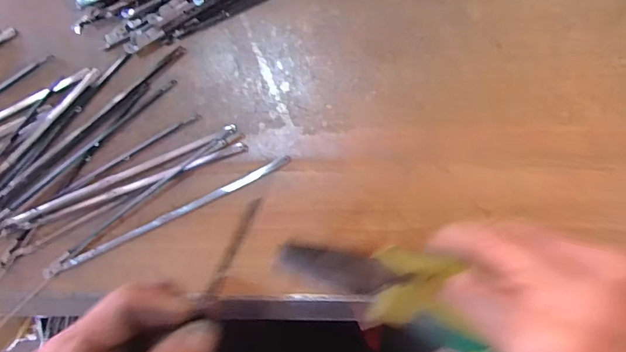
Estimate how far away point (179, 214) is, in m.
0.29
